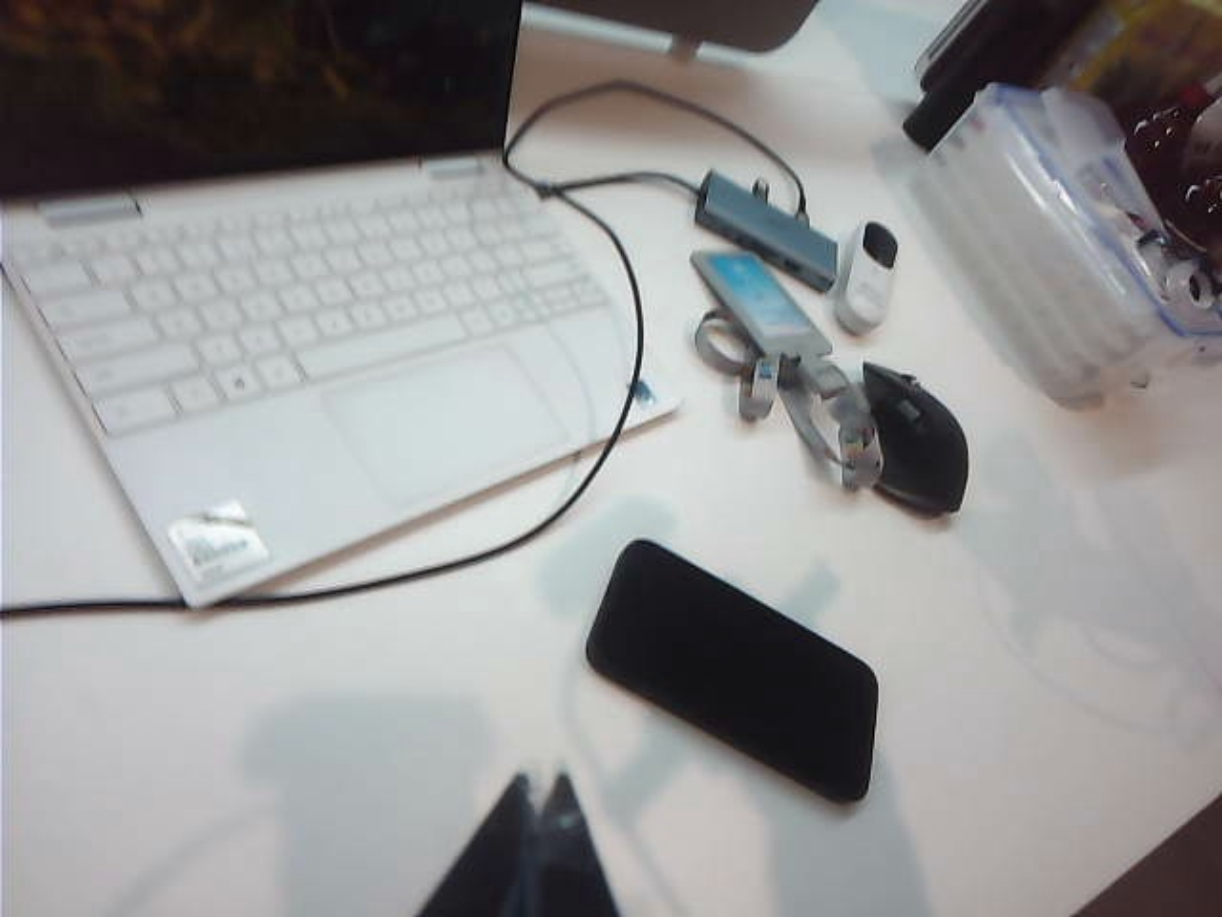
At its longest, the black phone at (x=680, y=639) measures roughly 16 centimeters.
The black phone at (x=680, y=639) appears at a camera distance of 43 centimeters.
